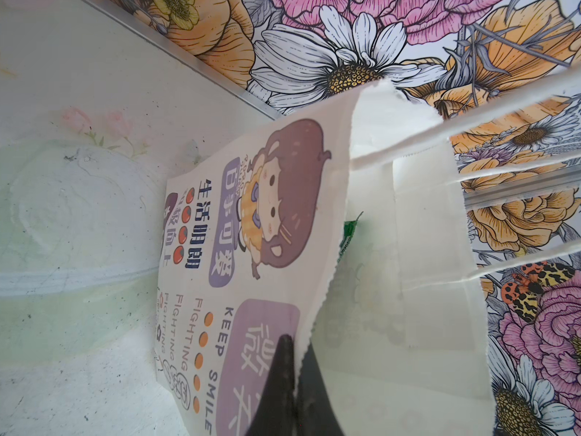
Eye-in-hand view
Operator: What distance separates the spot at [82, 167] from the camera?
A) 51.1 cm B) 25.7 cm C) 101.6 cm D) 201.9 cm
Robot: B) 25.7 cm
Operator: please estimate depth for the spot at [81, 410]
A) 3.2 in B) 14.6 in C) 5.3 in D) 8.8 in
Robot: D) 8.8 in
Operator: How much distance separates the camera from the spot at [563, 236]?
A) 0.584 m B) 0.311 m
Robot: A) 0.584 m
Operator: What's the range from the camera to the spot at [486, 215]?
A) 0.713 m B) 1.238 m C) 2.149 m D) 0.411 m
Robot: A) 0.713 m
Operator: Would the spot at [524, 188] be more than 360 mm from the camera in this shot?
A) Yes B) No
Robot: A) Yes
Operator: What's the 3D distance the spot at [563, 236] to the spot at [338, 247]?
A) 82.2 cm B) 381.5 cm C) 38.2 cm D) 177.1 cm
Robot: A) 82.2 cm
